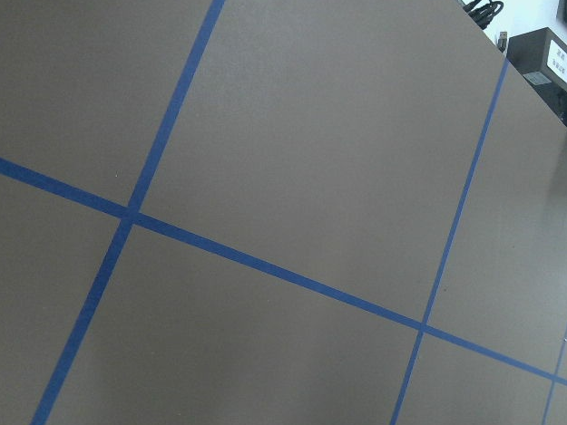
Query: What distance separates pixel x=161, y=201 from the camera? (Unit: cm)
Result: 35.1 cm.
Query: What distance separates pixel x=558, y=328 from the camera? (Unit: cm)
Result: 75.1 cm.
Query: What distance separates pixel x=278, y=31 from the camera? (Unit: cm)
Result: 40.1 cm.
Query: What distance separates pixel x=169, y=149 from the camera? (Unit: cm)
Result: 35.2 cm.
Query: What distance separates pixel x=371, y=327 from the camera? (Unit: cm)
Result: 49.4 cm.
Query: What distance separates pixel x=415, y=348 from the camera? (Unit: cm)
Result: 54.0 cm.
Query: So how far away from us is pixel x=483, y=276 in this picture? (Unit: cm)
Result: 61.1 cm.
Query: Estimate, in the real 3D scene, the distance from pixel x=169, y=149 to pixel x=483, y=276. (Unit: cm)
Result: 48.6 cm.
